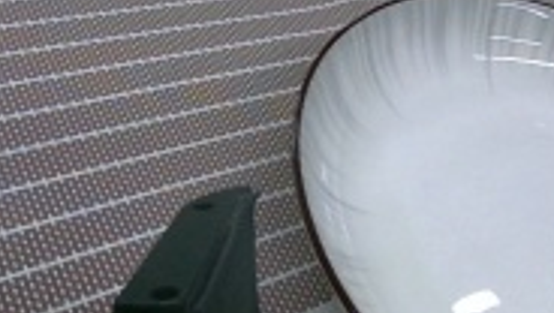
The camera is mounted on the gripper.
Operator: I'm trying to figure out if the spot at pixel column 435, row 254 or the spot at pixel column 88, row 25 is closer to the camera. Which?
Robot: spot at pixel column 435, row 254
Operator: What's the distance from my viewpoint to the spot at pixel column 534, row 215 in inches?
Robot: 8.3
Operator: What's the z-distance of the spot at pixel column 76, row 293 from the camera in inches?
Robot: 6.7
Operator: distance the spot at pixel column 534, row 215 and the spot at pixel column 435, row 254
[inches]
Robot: 1.7
